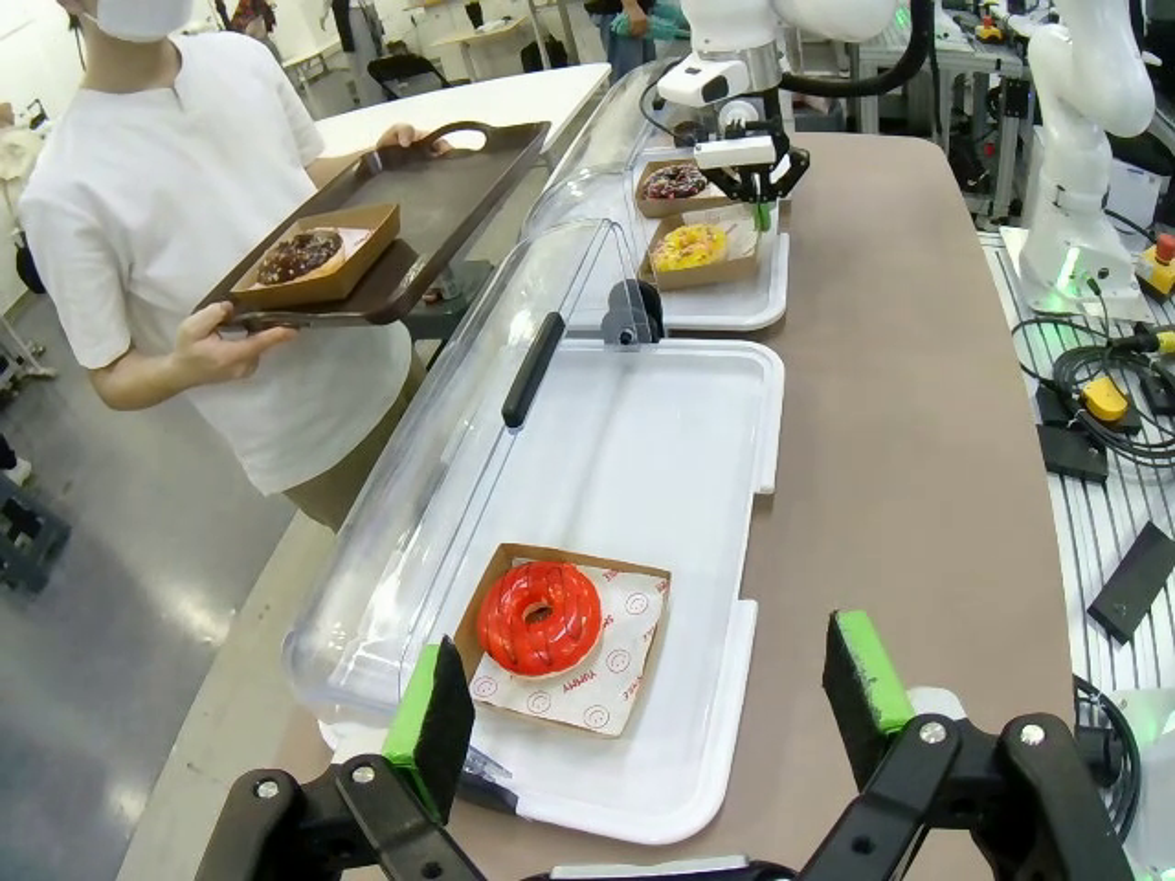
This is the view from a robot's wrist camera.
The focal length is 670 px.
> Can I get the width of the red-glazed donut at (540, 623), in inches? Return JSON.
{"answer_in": 3.6}
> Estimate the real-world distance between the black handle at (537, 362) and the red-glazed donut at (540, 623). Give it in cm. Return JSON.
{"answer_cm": 19.0}
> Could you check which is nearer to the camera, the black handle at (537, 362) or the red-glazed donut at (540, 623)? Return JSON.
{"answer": "black handle"}
